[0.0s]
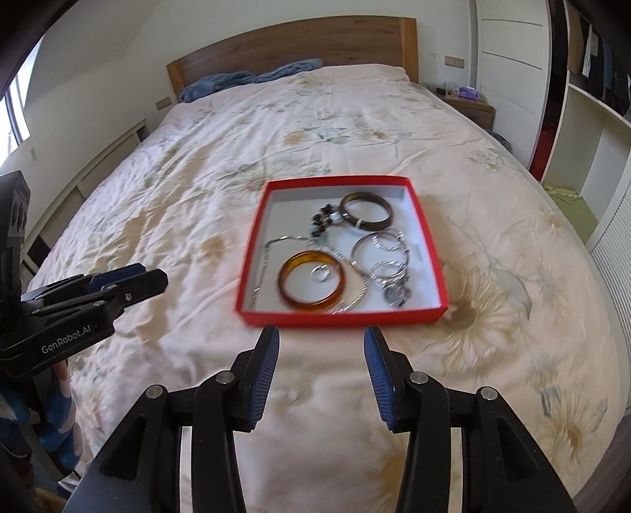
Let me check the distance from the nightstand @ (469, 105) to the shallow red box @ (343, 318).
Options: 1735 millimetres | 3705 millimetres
1735 millimetres
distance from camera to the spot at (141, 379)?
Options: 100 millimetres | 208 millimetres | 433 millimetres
208 millimetres
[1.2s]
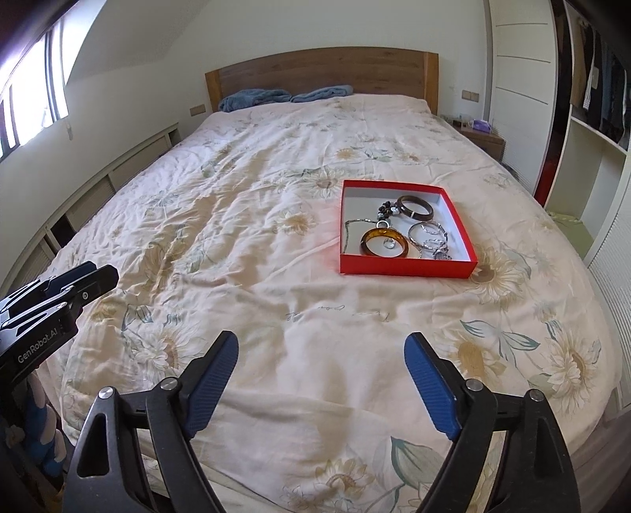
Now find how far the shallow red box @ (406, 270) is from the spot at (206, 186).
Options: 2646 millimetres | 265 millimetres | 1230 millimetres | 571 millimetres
571 millimetres
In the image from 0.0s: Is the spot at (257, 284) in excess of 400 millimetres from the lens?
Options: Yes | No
No
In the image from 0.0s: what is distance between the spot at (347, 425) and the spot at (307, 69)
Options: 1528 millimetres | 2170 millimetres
1528 millimetres
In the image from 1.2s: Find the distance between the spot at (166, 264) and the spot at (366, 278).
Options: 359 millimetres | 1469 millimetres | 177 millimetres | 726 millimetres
359 millimetres
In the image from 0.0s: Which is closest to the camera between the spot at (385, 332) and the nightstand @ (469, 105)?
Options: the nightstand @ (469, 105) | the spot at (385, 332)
the spot at (385, 332)
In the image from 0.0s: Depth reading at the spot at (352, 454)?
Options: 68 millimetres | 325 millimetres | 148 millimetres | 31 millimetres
148 millimetres
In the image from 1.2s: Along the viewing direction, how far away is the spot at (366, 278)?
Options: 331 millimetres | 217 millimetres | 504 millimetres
331 millimetres
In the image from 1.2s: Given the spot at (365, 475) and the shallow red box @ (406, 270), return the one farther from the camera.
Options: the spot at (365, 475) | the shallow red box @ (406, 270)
the shallow red box @ (406, 270)
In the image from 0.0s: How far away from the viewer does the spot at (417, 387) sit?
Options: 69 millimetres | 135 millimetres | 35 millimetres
69 millimetres
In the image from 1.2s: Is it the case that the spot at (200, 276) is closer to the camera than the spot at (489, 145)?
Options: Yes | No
Yes
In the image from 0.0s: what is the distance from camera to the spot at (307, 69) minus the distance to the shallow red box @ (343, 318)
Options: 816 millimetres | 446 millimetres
816 millimetres
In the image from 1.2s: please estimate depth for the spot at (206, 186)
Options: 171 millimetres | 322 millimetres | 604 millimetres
604 millimetres
